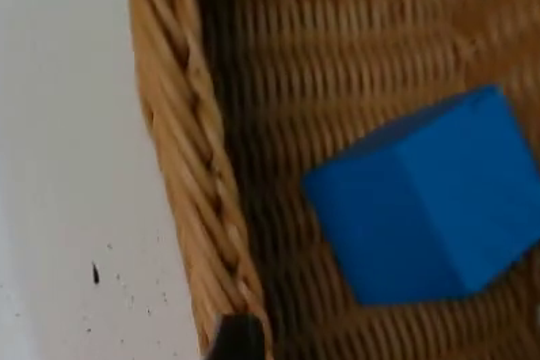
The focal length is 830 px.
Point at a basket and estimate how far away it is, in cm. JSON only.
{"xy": [194, 143], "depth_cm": 19.6}
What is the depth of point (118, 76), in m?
0.27
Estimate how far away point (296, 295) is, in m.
0.27
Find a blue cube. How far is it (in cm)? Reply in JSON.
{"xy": [429, 194], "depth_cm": 23.6}
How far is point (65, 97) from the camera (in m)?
0.26
